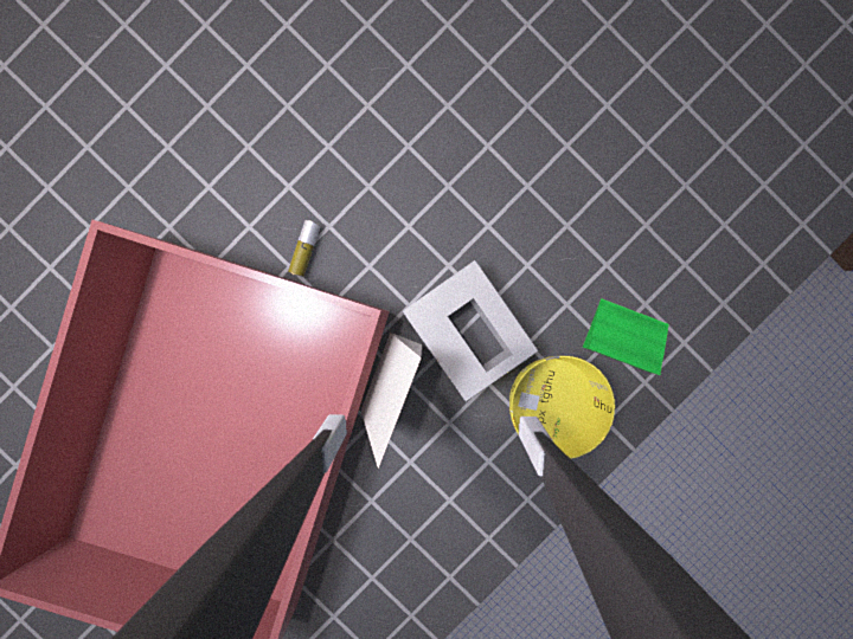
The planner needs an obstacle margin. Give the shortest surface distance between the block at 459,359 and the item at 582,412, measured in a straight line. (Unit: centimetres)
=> Approximately 0.8 cm.
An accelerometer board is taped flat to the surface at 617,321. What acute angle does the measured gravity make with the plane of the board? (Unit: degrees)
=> Approximately 76 degrees.
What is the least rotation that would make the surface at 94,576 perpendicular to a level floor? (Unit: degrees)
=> Approximately 0 degrees.
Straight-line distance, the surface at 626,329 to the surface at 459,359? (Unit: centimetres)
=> Approximately 16.4 cm.
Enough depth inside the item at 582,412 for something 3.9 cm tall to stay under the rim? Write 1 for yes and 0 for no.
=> 0
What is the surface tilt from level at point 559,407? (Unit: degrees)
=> Approximately 0 degrees.
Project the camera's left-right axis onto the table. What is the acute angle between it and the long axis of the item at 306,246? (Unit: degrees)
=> Approximately 71 degrees.
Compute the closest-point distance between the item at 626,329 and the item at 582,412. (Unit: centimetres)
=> Approximately 1.6 cm.
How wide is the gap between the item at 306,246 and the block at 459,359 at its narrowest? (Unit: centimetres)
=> Approximately 9.9 cm.
